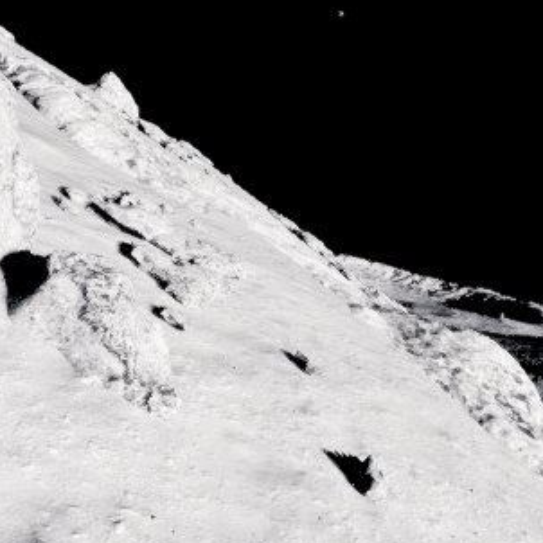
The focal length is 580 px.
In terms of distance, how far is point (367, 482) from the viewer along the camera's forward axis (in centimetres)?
778

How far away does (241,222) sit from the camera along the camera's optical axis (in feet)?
75.9

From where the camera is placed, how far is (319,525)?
6.53m

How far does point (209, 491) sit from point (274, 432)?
7.07 ft

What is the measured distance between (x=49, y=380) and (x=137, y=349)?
1.32 metres

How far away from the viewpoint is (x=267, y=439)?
7.94 m

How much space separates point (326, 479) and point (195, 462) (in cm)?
205

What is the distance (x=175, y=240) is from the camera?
14.0 m

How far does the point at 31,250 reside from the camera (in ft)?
33.0

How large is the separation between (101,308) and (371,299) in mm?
16999

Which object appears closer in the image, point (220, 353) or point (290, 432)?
point (290, 432)

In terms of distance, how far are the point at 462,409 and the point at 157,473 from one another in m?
11.9

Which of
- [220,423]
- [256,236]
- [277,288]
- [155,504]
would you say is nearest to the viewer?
[155,504]

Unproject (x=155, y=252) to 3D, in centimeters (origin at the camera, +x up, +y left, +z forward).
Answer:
(28, 226, 1240)

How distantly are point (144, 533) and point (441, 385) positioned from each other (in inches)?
514

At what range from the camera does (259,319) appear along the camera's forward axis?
1292cm

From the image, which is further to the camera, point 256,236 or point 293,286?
point 256,236

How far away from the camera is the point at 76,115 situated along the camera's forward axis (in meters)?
20.5

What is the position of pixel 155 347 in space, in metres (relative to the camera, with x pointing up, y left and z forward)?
(-1.14, 1.56, 8.36)

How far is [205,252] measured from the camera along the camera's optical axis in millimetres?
14282

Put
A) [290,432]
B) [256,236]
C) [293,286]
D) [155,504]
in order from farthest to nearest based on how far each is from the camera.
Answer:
1. [256,236]
2. [293,286]
3. [290,432]
4. [155,504]

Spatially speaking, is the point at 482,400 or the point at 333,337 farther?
the point at 482,400

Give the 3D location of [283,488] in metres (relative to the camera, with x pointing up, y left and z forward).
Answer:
(-2.73, -0.17, 6.96)
